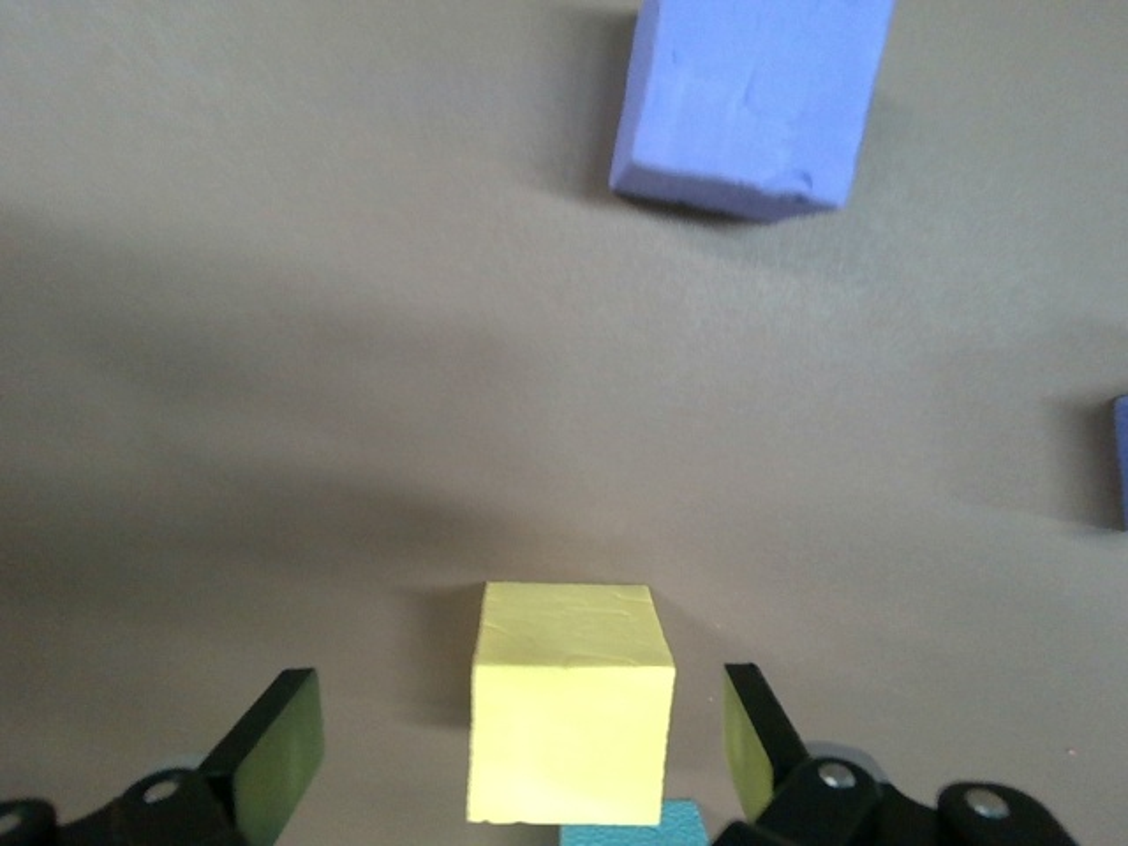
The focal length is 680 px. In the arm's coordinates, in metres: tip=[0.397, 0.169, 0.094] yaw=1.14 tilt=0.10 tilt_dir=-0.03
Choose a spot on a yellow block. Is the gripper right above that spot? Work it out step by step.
Yellow block: pixel (573, 661)
Spot straight below the gripper: (527, 528)
Error right in the image ≈ 0.015 m
Error up in the image ≈ -0.025 m
Image right, in the arm's axes = (cos(yaw), sin(yaw)) = (cos(1.14), sin(1.14)) = (0.418, 0.909)
Image up, in the arm's axes = (-sin(yaw), cos(yaw)) = (-0.909, 0.418)
Move = error right · image right + error up · image up = 0.015 · (0.418, 0.909) + (-0.025) · (-0.909, 0.418) = (0.029, 0.003) m
New position = tip + move = (0.397, 0.169) + (0.029, 0.003) = (0.426, 0.172) m
Distance to move = √(0.029² + 0.003²) = 0.029 m
Lined up (within 0.02 m)? 0.029 ≥ 0.02, so no
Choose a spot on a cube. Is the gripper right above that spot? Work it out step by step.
Cube: pixel (749, 92)
Spot straight below the gripper: (527, 528)
Error right in the image ≈ 0.064 m
Error up in the image ≈ 0.141 m
Image right, in the arm's axes = (cos(yaw), sin(yaw)) = (cos(1.14), sin(1.14)) = (0.418, 0.909)
Image up, in the arm's axes = (-sin(yaw), cos(yaw)) = (-0.909, 0.418)
Move = error right · image right + error up · image up = 0.064 · (0.418, 0.909) + 0.141 · (-0.909, 0.418) = (-0.101, 0.117) m
New position = tip + move = (0.397, 0.169) + (-0.101, 0.117) = (0.296, 0.286) m
Distance to move = √((-0.101)² + 0.117²) = 0.155 m
Lined up (within 0.02 m)? 0.155 ≥ 0.02, so no
